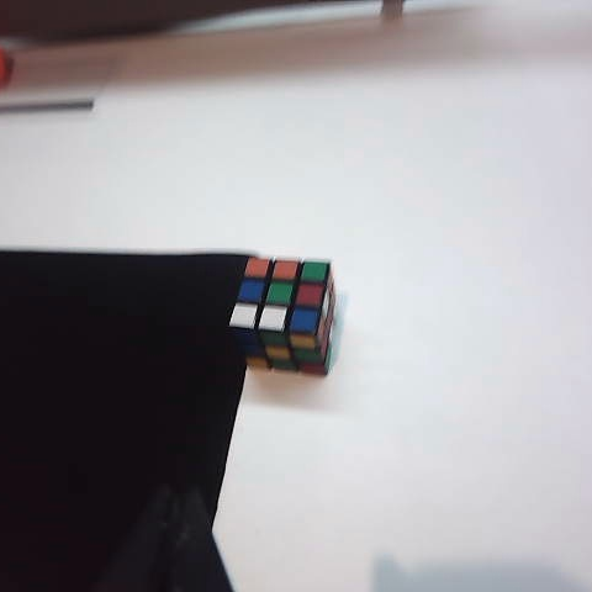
distance from fingertips to the cube near [284, 315] in millimeters? Number only. Answer: 253
